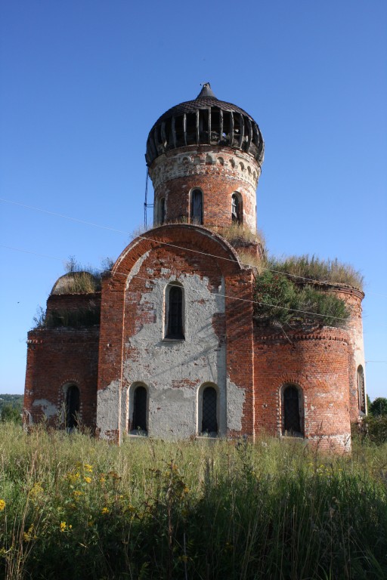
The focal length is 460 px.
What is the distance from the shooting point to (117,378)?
13.7m

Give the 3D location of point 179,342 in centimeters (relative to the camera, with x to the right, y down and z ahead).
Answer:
(-42, 156, 1359)

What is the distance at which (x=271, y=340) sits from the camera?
1296 cm

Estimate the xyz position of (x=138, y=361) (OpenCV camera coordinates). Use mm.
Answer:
(-1649, 2150, 13773)

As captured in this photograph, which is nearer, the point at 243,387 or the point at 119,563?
the point at 119,563

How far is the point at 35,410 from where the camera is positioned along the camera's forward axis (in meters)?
14.5

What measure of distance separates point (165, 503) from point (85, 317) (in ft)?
37.1

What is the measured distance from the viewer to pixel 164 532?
4449 millimetres

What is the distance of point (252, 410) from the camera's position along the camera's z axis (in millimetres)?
12508

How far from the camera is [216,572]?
4414mm

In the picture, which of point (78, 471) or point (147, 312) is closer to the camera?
point (78, 471)

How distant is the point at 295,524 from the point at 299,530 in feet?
0.71

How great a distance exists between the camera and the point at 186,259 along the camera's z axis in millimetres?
14297

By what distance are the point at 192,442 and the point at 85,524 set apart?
24.5 feet

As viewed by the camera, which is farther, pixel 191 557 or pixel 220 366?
pixel 220 366

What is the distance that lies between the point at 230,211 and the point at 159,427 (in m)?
8.90

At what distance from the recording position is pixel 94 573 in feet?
14.4

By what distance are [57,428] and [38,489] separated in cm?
933

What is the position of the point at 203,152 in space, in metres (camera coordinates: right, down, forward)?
(0.41, -5.48, 18.27)

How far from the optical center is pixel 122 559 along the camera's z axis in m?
4.57

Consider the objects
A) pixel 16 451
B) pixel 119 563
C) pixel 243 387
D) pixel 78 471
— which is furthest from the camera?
pixel 243 387

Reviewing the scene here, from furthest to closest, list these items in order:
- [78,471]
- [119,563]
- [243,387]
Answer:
[243,387], [78,471], [119,563]

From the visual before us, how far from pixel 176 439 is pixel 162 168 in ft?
37.2
